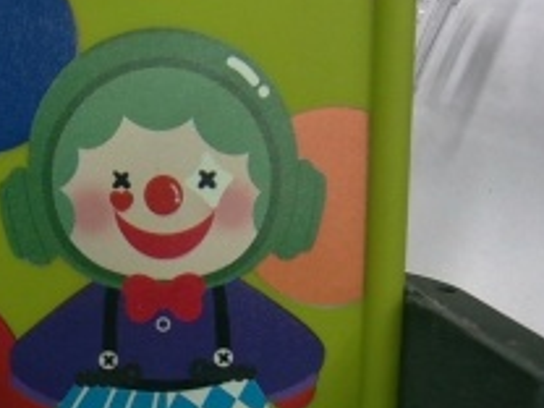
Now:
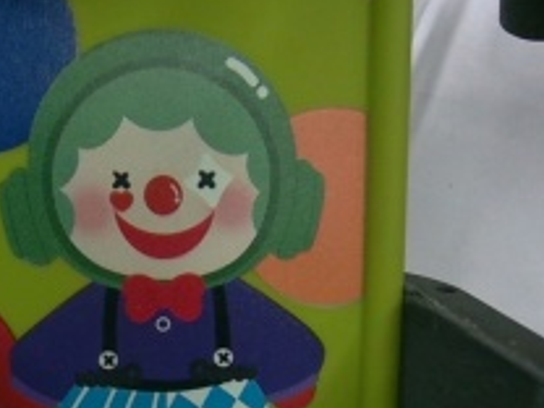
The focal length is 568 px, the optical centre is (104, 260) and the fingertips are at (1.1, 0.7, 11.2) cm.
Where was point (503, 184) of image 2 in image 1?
[536, 193]
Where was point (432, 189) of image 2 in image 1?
[473, 194]
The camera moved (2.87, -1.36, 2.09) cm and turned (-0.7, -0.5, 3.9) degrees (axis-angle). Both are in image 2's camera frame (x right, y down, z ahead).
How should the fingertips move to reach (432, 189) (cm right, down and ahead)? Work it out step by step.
Match in image 1: (473, 194)
Lens distortion: small
Without the rotation = (473, 194) rotated by (0.7, 0.5, -3.9) degrees = (475, 161)
Parallax in x = 475 − 432 = 43 px
Pixels from centre = 475 − 104 = 371 px
Depth = (focal length × move right − pixels from centre × move ahead) ÷ parallax = (568 × 2.87 − 371 × 2.09) ÷ 43 = (1630.16 − 775.39) ÷ 43 = 854.77 ÷ 43 = 19.9 cm
Right of the camera = (x − centre x) × depth ÷ focal length = (432 − 104) × 19.9 ÷ 568 = 11.5 cm
Down from the camera = (y − centre y) × depth ÷ focal length = (189 − 260) × 19.9 ÷ 568 = -2.5 cm
From the fingertips = (right, down, depth) − fingertips = (11.5, -2.5, 19.9) − (1.1, 0.7, 11.2) = (10.4, -3.2, 8.7) cm
Would closing now pinch that exact spot? no
